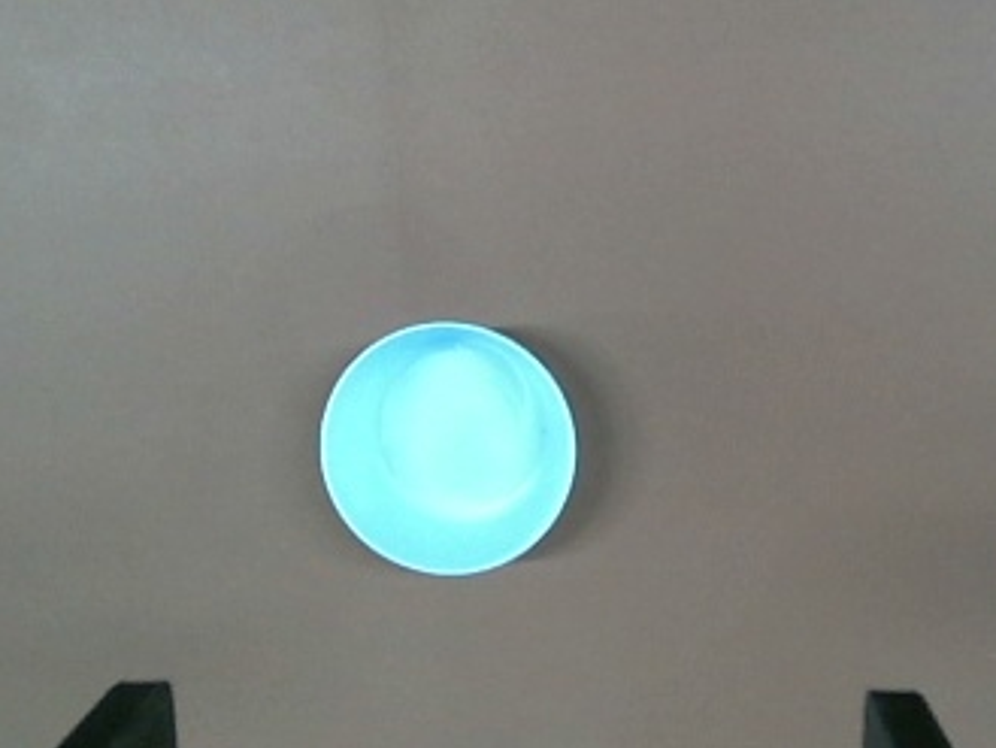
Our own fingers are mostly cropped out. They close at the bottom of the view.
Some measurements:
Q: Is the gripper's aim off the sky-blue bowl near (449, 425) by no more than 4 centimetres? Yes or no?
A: no
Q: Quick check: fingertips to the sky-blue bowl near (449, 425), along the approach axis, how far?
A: 41.6 centimetres from the fingertips.
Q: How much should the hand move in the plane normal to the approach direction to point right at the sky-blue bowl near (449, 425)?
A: Go 6.3 centimetres left and 5.5 centimetres down.
